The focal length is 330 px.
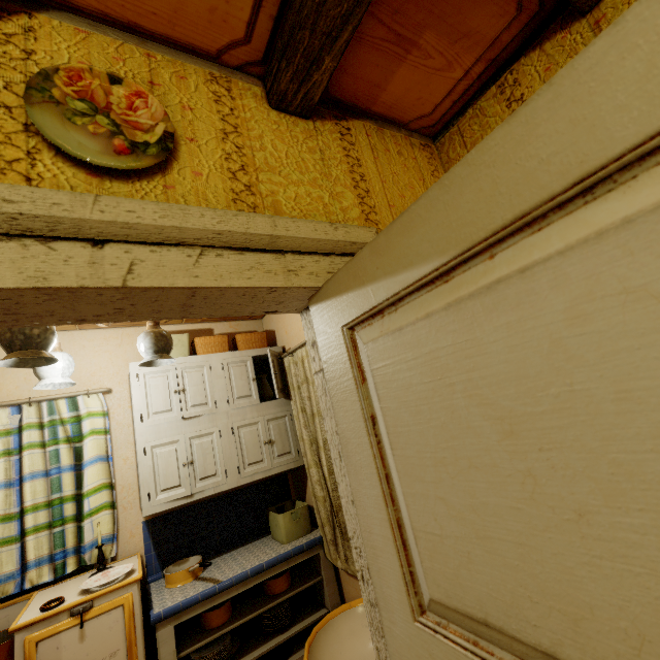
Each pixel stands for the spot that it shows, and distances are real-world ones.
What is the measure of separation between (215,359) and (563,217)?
9.22 feet

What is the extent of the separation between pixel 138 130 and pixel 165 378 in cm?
217

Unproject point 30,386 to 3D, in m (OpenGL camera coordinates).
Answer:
(-2.36, -0.44, -2.60)

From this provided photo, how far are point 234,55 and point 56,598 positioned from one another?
9.77 feet

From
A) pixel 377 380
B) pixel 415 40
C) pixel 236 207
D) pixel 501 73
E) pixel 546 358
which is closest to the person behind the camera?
pixel 546 358

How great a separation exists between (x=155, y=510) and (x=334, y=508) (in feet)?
4.21

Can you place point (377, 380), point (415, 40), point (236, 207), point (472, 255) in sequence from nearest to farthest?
point (472, 255) → point (377, 380) → point (236, 207) → point (415, 40)

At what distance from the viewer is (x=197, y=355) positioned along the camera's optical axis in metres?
2.98

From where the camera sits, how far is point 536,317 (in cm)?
47

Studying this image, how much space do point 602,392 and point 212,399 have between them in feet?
9.04

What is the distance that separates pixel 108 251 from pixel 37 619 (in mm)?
2367

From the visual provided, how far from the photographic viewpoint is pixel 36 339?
1.45 m

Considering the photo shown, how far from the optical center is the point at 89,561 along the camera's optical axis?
2.39 metres

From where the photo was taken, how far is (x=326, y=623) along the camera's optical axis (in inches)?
79.8

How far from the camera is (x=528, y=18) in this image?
1.16m

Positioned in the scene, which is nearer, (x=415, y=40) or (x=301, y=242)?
(x=301, y=242)

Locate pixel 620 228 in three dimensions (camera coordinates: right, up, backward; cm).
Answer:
(34, 12, -39)

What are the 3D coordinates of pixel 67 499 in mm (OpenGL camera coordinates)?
(-1956, -1264, -2459)

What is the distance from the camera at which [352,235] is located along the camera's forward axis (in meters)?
1.02

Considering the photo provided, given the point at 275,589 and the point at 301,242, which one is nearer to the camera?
the point at 301,242

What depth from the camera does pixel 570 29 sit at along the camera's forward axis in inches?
44.1

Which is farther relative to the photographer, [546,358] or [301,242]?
[301,242]

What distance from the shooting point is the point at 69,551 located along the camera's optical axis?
2.37 metres
